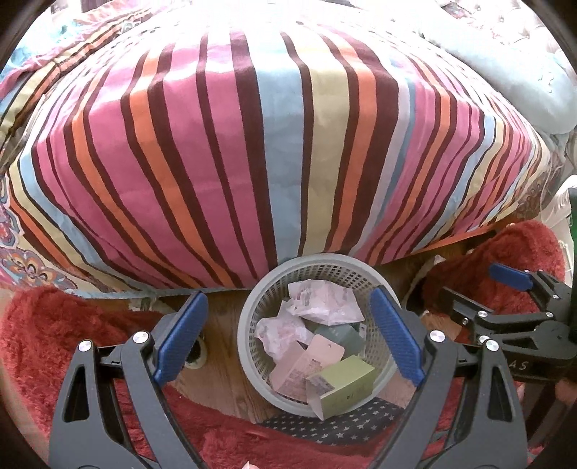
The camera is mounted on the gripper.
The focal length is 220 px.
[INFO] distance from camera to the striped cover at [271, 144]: 6.4 inches
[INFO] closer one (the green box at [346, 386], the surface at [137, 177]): the surface at [137, 177]
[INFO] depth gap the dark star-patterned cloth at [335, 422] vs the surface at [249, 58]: 3.9 inches
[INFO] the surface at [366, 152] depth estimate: 7.2 inches
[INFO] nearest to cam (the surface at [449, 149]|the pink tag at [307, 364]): the surface at [449, 149]
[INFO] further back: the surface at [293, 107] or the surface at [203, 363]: the surface at [203, 363]
